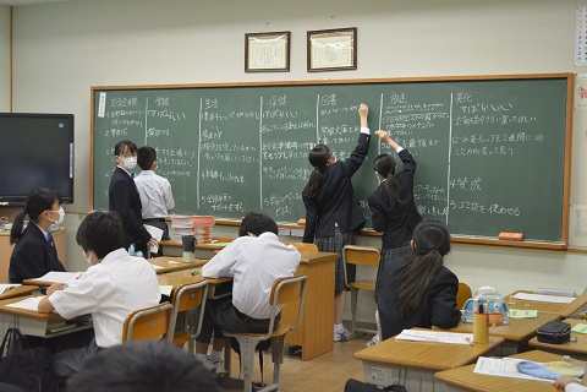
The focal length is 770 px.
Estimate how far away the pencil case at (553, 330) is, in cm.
357.2
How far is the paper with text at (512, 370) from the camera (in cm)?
300.2
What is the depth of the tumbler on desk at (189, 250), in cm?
569.1
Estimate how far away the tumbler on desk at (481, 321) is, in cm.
349.4
